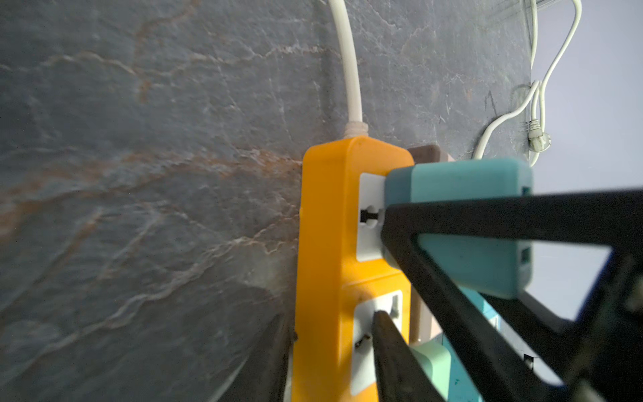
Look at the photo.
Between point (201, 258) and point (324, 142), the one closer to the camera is point (201, 258).
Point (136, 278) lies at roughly 7.2 cm from the camera.
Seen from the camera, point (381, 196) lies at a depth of 9.9 cm.
